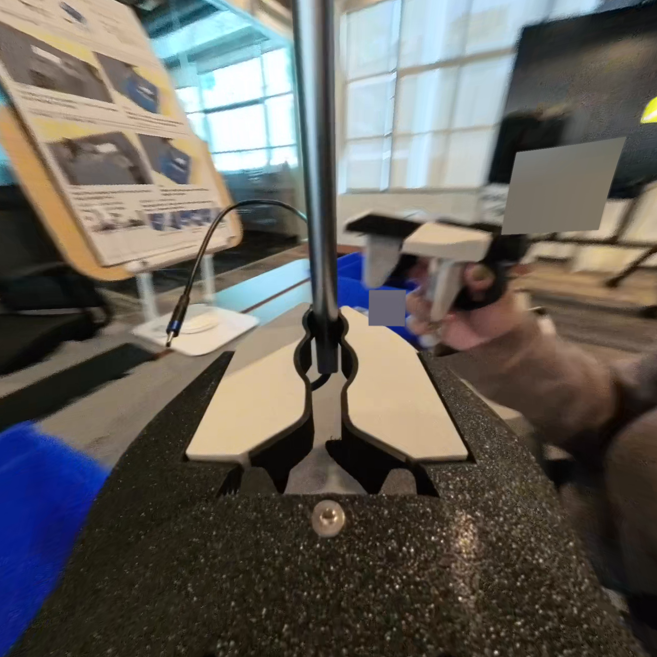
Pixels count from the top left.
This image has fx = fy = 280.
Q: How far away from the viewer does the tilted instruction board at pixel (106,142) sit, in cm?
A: Roughly 42.1 cm from the viewpoint.
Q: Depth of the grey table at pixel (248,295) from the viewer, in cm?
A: About 76.1 cm.
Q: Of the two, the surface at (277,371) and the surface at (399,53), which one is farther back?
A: My answer is the surface at (399,53).
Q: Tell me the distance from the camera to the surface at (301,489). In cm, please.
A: The camera is 28.2 cm from the surface at (301,489).
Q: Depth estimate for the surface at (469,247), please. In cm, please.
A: It's roughly 15.4 cm from the lens.
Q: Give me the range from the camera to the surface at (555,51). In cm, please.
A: The surface at (555,51) sits about 189.0 cm away.
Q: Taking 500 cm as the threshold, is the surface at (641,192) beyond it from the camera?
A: Nope.
